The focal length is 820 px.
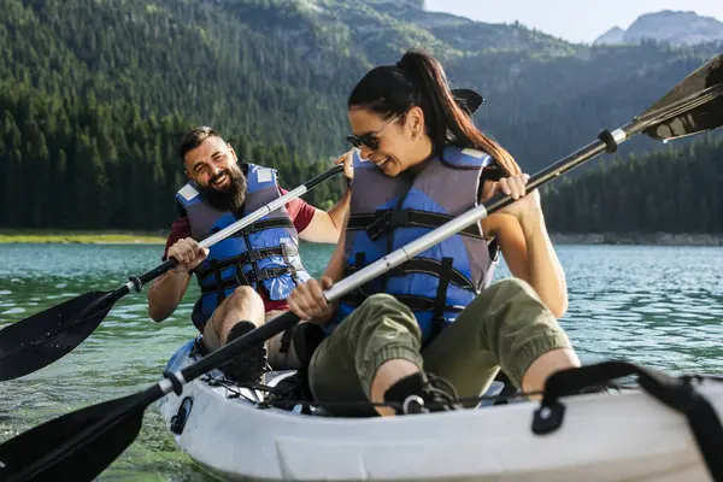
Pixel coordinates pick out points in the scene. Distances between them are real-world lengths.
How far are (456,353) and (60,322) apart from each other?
4431mm

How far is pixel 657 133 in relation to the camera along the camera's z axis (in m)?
4.83

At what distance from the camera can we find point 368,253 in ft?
12.9

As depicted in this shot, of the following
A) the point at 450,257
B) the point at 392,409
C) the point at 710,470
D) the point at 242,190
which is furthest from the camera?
the point at 242,190

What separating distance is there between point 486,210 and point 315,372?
3.47 feet

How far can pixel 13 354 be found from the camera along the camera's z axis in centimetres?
666

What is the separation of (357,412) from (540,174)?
1385 millimetres

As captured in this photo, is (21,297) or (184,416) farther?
(21,297)

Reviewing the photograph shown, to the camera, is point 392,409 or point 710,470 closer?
point 710,470

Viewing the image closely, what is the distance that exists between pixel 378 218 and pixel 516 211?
66cm

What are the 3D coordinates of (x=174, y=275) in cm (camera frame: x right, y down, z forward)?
(-134, 25, 590)

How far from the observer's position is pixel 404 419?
282 cm

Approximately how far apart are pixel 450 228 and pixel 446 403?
3.00ft

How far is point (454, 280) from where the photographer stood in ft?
12.3

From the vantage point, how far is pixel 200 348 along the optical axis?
5.92 meters

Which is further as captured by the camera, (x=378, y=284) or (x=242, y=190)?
(x=242, y=190)

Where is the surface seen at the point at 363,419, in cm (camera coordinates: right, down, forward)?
(1, 64, 296)

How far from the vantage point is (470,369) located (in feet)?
11.4

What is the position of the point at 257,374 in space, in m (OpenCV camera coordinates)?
(-0.62, 0.80, 4.91)

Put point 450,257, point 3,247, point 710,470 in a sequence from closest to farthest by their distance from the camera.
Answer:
1. point 710,470
2. point 450,257
3. point 3,247

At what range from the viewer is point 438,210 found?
12.6ft

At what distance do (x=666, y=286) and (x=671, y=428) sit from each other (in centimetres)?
2683

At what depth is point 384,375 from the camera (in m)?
3.00
